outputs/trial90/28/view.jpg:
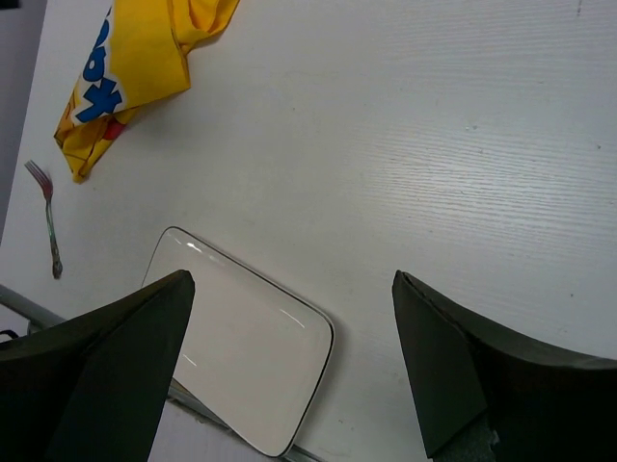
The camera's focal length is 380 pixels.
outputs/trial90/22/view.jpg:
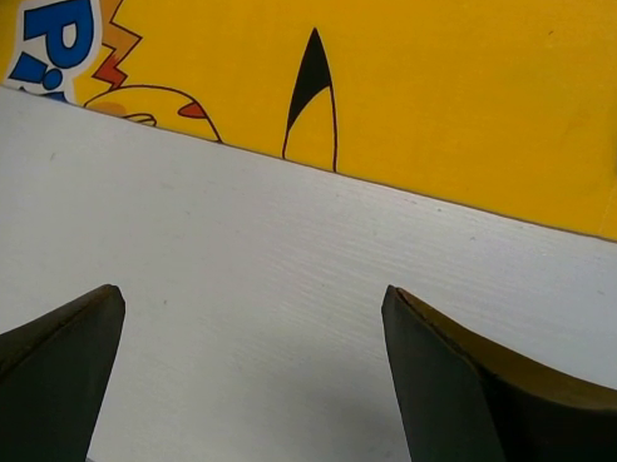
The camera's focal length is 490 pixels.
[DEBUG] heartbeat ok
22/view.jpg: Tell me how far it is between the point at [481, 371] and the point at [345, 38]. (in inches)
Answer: It's about 9.8 inches.
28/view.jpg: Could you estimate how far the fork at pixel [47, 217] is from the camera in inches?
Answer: About 24.7 inches.
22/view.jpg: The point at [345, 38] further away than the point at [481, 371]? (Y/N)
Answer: Y
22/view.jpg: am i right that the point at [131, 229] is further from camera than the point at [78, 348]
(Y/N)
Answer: Y
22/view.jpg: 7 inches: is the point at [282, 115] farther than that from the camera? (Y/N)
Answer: Y
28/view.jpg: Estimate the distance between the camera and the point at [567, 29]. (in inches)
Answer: It's about 11.7 inches away.
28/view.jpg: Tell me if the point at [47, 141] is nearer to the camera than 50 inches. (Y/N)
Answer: Y
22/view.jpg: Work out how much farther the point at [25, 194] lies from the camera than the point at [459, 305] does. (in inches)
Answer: Depth difference is 3.6 inches.
